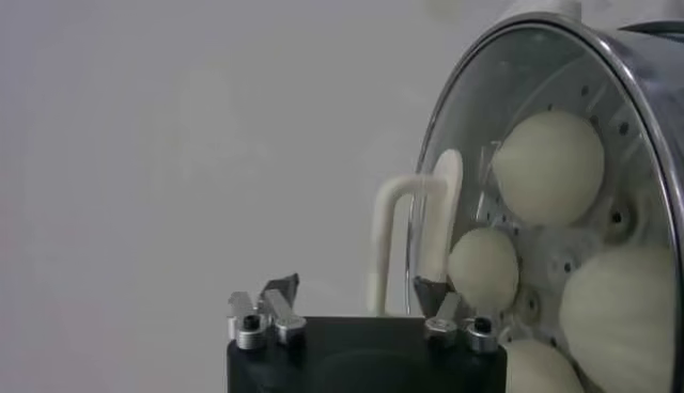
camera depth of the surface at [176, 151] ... 53.9 centimetres
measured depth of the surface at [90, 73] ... 52.5 centimetres
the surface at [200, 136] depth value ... 53.9 centimetres
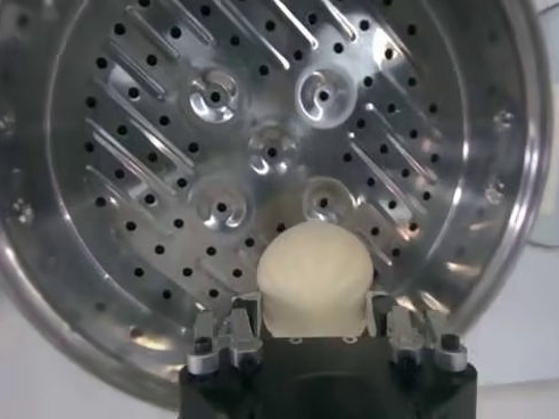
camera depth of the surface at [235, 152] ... 26.4 centimetres
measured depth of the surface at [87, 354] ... 20.2 centimetres
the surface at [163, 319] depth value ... 26.8 centimetres
